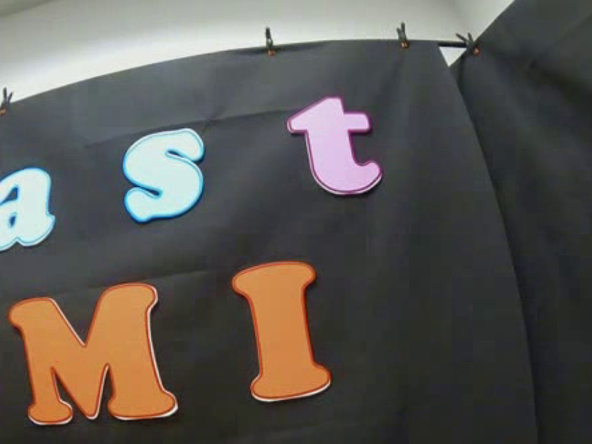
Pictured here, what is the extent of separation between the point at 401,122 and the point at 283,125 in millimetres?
304

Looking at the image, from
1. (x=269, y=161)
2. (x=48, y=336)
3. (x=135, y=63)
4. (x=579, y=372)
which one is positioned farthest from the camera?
(x=135, y=63)

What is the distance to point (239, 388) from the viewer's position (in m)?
0.801

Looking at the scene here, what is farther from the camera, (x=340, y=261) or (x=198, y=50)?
(x=198, y=50)

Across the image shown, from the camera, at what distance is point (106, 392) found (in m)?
0.775

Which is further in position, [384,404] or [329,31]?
[329,31]

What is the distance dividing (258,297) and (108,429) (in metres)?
0.470

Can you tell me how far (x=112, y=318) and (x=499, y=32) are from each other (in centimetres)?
131.1

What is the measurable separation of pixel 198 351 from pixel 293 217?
386 mm

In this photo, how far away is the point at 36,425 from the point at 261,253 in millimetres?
698

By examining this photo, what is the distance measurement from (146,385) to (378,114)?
0.926 m

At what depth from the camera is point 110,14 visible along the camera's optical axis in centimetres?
135.2

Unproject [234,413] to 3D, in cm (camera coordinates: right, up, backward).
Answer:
(-13.2, -43.6, -78.2)

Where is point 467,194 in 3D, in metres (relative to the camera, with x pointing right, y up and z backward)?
(0.411, 0.088, -0.982)

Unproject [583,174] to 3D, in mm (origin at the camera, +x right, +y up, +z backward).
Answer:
(602, 145, -760)

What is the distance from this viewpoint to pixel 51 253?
0.879m

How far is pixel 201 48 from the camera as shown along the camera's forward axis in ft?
3.884

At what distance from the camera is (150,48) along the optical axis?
1.311m

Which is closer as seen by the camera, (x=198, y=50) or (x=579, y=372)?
(x=579, y=372)

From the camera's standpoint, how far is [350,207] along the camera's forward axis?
3.188 feet

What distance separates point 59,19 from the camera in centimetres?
132.5

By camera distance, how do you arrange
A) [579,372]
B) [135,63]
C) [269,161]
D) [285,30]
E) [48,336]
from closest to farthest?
[579,372]
[48,336]
[269,161]
[135,63]
[285,30]

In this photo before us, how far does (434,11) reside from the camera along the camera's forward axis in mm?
1520
